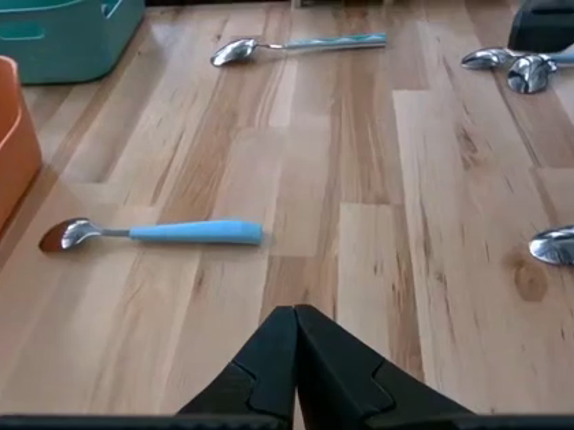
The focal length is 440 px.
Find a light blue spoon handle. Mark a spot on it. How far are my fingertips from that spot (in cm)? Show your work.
Where the fingertips would meet: pixel (298, 327), depth ≈ 11.0 cm
Light blue spoon handle: pixel (216, 231), depth ≈ 28.5 cm
Ahead = object depth - fingertip depth = 28.5 - 11.0 = 17.5 cm
Right of the fingertips ≈ -3.6 cm
Down from the fingertips ≈ -3.1 cm
Distance = √(ahead² + right² + down²) = √(17.5² + (-3.6)² + (-3.1)²) = 18.1 cm
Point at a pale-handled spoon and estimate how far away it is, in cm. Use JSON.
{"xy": [73, 231], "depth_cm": 30.3}
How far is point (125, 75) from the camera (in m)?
0.450
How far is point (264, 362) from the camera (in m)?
0.073
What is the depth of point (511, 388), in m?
0.215
